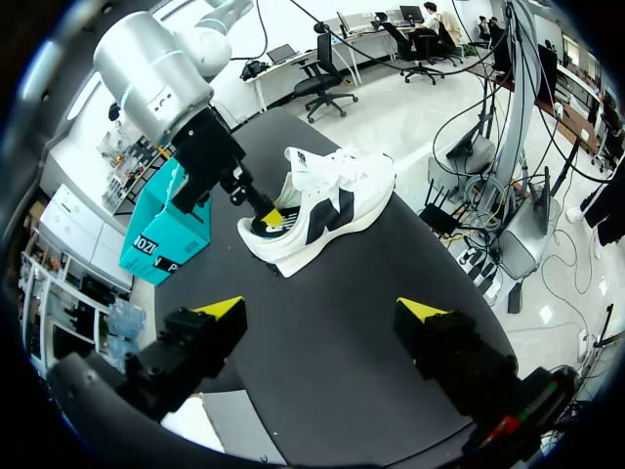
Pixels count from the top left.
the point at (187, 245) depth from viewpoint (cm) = 45.0
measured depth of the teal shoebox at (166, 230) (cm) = 39.0
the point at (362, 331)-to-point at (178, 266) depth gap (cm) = 21.7
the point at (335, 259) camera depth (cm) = 33.8
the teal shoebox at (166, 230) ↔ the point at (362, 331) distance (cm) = 46.1
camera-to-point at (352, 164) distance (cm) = 32.3
